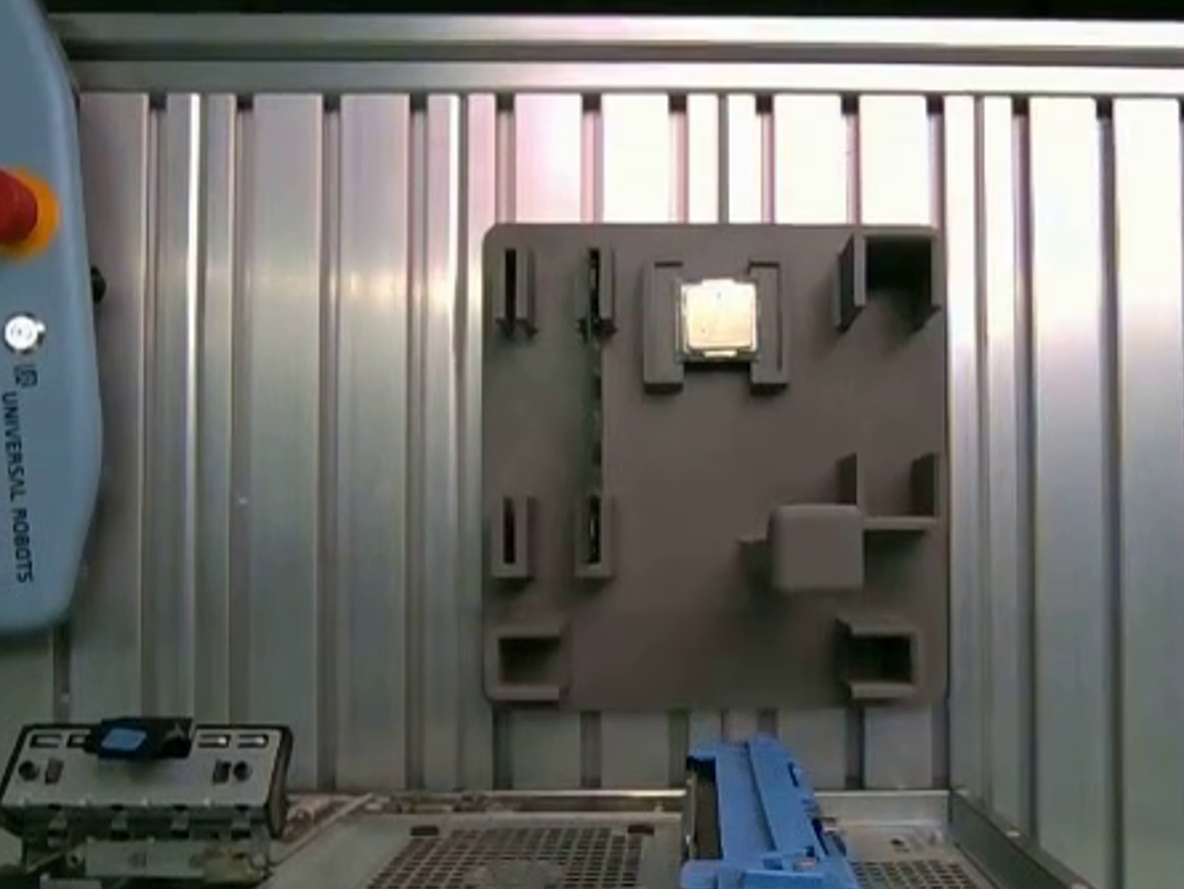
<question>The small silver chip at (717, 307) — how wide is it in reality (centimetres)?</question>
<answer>around 3.2 cm</answer>
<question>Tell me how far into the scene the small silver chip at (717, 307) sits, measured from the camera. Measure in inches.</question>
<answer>around 18.1 in</answer>
